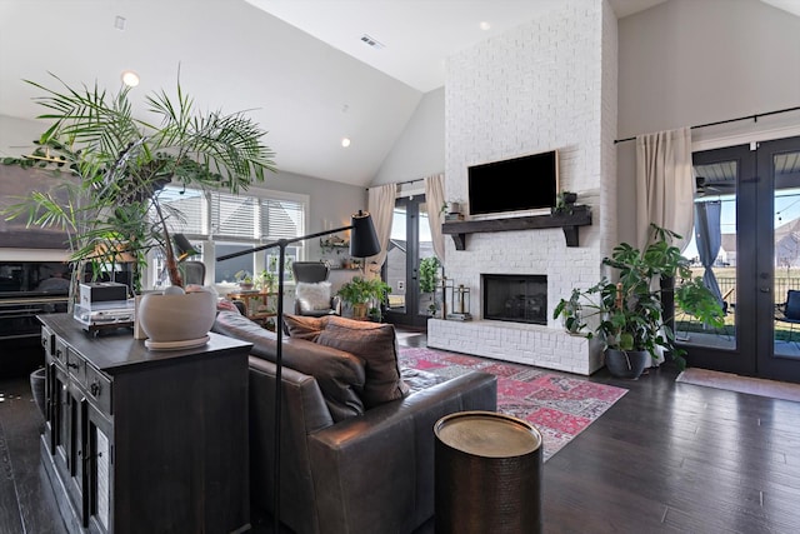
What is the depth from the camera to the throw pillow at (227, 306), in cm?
269.7
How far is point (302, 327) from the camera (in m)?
2.033
